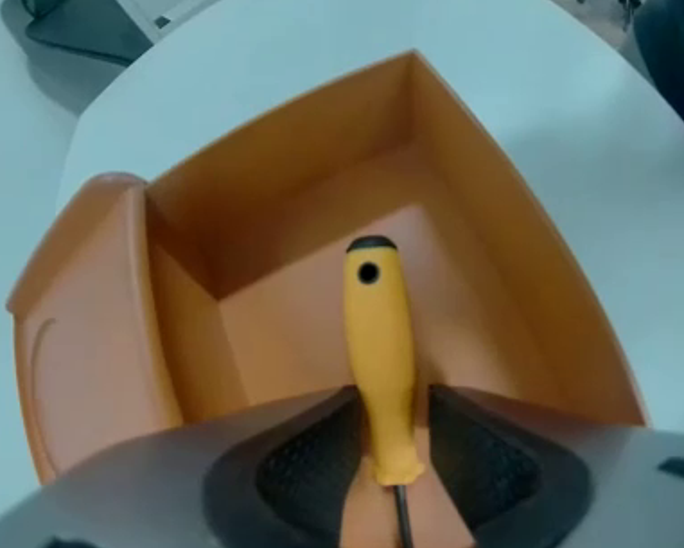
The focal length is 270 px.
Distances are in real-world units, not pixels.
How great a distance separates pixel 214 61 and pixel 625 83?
0.351 metres

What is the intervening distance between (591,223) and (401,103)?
110 mm

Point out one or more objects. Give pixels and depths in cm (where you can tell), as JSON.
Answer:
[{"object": "screwdriver", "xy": [379, 353], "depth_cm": 9.3}, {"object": "orange box", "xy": [537, 272]}]

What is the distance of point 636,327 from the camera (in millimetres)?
81

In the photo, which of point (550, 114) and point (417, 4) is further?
point (417, 4)

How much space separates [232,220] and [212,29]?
0.299 meters

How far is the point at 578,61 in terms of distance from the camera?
10.8 cm

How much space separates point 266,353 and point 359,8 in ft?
0.909

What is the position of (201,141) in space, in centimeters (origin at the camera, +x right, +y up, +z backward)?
(-11.1, 9.9, -18.9)

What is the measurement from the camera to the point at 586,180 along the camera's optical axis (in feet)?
0.327

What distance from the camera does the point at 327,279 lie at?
123mm

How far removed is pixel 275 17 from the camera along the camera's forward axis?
8.23 inches

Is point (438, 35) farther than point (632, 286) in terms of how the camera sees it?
Yes

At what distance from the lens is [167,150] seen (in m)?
0.202

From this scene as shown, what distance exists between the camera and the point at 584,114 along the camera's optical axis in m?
0.104

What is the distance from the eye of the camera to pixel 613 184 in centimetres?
9.4

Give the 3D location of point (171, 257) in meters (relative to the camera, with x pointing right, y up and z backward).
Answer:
(-0.076, 0.006, -0.114)

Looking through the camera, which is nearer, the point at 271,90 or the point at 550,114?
the point at 550,114
